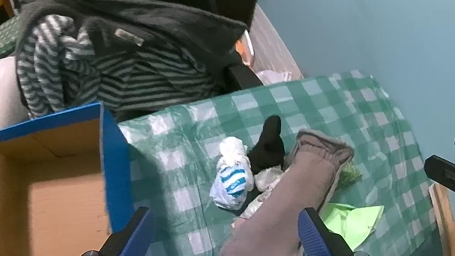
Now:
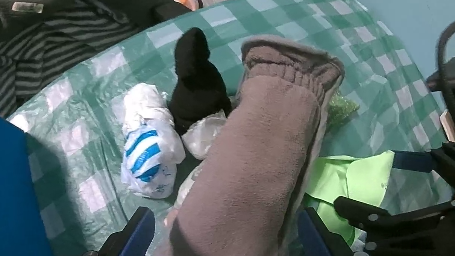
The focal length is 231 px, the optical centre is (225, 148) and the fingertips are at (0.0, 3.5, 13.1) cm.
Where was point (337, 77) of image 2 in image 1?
[349, 157]
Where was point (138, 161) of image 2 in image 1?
[232, 185]
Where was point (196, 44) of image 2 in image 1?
[277, 127]
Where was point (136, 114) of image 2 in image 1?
[232, 157]
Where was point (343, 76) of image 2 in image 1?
[353, 156]
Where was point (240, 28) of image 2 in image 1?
[295, 106]
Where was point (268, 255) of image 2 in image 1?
[290, 254]
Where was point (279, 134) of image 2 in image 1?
[311, 184]
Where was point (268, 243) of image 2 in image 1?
[292, 247]
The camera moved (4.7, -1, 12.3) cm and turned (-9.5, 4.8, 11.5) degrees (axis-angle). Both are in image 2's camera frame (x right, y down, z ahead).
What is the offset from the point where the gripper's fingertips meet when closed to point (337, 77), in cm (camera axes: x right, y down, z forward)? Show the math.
Same point in image 1: (349, 157)
Lens distortion: too large to triangulate
Depth by eye ≈ 15.1 cm
Right of the camera ≈ 8.3 cm
Down from the camera ≈ -5.3 cm
Offset = (right, down, depth) - fingertips = (8.3, -5.3, 15.1) - (0.0, 3.5, 13.1) = (8.3, -8.8, 2.0) cm
Between the fingers? no
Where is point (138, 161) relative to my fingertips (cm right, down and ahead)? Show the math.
Same point in image 1: (232, 185)
Lens distortion: small
Without the rotation = (232, 185) rotated by (9.5, -4.8, -11.5) degrees = (216, 146)
Shift in x = 216 - 138 = 78 px
Pixels from centre = 216 - 225 = -9 px
Depth = (focal length * move right - pixels from centre * move ahead) / shift = (231 * 4.7 - (-9) * 12.3) / 78 = (1085.7 - (-110.7)) / 78 = 1196.4 / 78 = 15.3 cm
Right of the camera ≈ -6.1 cm
Down from the camera ≈ 0.9 cm
Offset = (right, down, depth) - fingertips = (-6.1, 0.9, 15.3) - (0.0, 3.5, 13.1) = (-6.1, -2.6, 2.2) cm
Between the fingers? no
